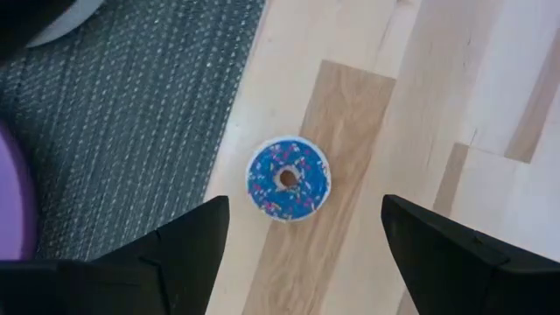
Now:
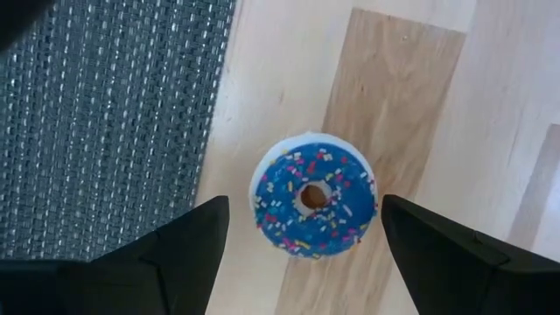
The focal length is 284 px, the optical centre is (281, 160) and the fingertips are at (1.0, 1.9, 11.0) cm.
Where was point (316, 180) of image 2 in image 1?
[289, 164]
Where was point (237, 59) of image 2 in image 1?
[247, 87]
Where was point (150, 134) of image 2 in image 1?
[185, 131]
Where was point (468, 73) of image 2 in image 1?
[398, 104]
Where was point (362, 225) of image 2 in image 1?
[317, 196]
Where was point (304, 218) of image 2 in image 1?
[279, 189]
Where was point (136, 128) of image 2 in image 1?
[176, 126]
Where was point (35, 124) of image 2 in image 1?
[112, 120]
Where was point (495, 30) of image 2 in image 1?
[415, 78]
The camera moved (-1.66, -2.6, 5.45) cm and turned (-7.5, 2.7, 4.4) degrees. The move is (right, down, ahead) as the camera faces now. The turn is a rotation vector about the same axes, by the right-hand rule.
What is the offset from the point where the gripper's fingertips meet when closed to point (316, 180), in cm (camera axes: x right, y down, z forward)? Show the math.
In image 1: (289, 164)
Lens distortion: small
Without the rotation = (289, 164) rotated by (7.5, -2.7, -4.4) degrees = (274, 127)
Shift in y = 127 - 180 = -53 px
Pixels from centre = 127 - 160 = -33 px
Depth = (focal length * move down - pixels from centre * move ahead) / shift = (284 * (-2.6) - (-33) * 5.45) / (-53) = (-738.4 - (-179.85)) / (-53) = -558.55 / (-53) = 10.5 cm
Right of the camera = (x - centre x) * depth / focal length = (316 - 281) * 10.5 / 284 = 1.3 cm
Down from the camera = (y - centre y) * depth / focal length = (180 - 160) * 10.5 / 284 = 0.7 cm
From the fingertips = (right, down, depth) - fingertips = (1.3, 0.7, 10.5) - (1.0, 1.9, 11.0) = (0.3, -1.2, -0.5) cm
Between the fingers? maybe
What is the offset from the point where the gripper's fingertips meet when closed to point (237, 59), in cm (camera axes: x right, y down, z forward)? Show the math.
In image 1: (247, 87)
Lens distortion: small
Without the rotation = (247, 87) rotated by (7.5, -2.7, -4.4) degrees = (224, 49)
Shift in x = 224 - 237 = -13 px
Pixels from centre = 224 - 281 = -57 px
Depth = (focal length * move right - pixels from centre * move ahead) / shift = (284 * (-1.66) - (-57) * 5.45) / (-13) = (-471.44 - (-310.65)) / (-13) = -160.79 / (-13) = 12.4 cm
Right of the camera = (x - centre x) * depth / focal length = (237 - 281) * 12.4 / 284 = -1.9 cm
Down from the camera = (y - centre y) * depth / focal length = (59 - 160) * 12.4 / 284 = -4.4 cm
From the fingertips = (right, down, depth) - fingertips = (-1.9, -4.4, 12.4) - (1.0, 1.9, 11.0) = (-2.9, -6.3, 1.4) cm
Between the fingers? no
